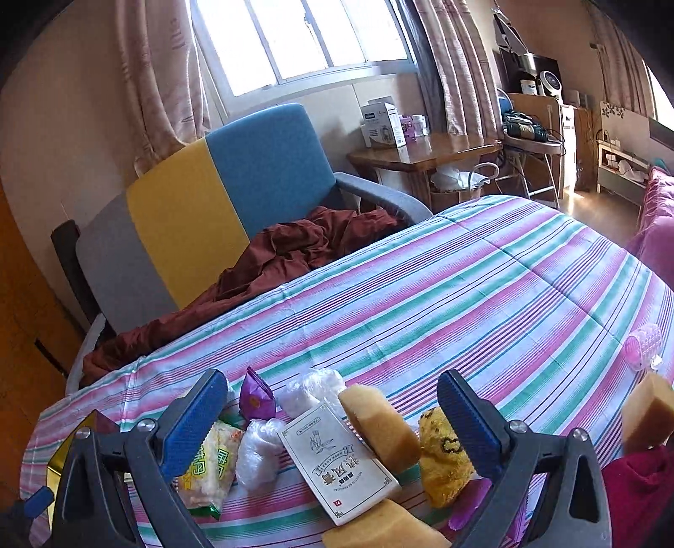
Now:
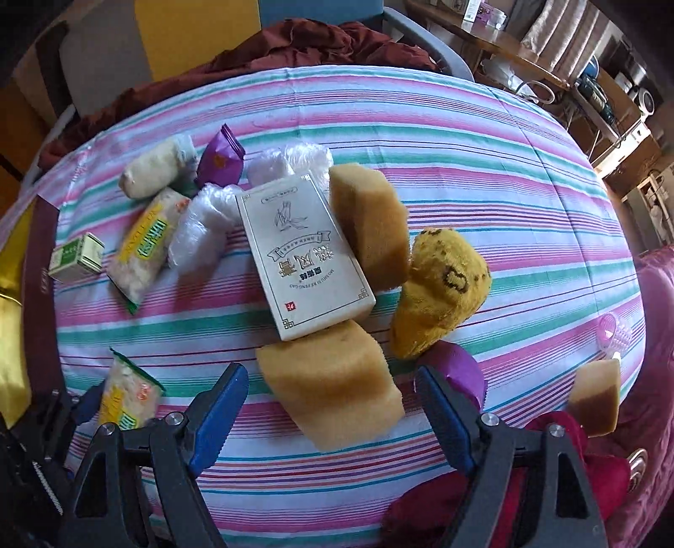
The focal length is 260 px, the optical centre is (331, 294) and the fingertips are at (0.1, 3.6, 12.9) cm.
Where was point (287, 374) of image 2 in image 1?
[344, 545]
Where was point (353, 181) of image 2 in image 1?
[354, 409]
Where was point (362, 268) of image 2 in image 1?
[382, 463]
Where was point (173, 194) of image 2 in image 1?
[225, 426]
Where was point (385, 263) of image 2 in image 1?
[397, 452]
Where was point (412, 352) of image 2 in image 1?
[446, 501]
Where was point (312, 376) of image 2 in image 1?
[364, 543]
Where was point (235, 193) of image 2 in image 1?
[276, 428]
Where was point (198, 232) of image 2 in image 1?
[255, 460]
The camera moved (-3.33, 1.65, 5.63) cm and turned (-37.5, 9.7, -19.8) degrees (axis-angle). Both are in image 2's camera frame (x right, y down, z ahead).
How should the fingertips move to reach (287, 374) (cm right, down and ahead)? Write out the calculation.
Same point in image 1: (344, 545)
Lens distortion: too large to triangulate
Depth by eye ≈ 11.8 cm
Right of the camera ≈ -2.1 cm
Down from the camera ≈ 3.8 cm
From the fingertips = (right, down, depth) − fingertips = (-2.1, 3.8, 11.8) − (0.1, 3.6, 12.9) = (-2.2, 0.2, -1.1) cm
If I closed now, would that point be between the fingertips? maybe
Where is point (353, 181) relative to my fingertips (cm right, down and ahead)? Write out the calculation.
Same point in image 1: (354, 409)
Lens distortion: small
Without the rotation = (354, 409) rotated by (37.5, -9.7, 19.8) degrees = (300, 227)
Disparity in x = 300 − 353 = -53 px
Pixels from centre = 300 − 331 = -31 px
Depth = (focal length × move right − pixels from centre × move ahead) / disparity = (260 × (-3.33) − (-31) × 5.63) / (-53) = (-865.8 − (-174.53)) / (-53) = -691.27 / (-53) = 13.0 cm
Right of the camera ≈ 1.2 cm
Down from the camera ≈ -6.1 cm
From the fingertips = (right, down, depth) − fingertips = (1.2, -6.1, 13.0) − (0.1, 3.6, 12.9) = (1.1, -9.7, 0.1) cm
If I closed now, would that point be between the fingertips? no
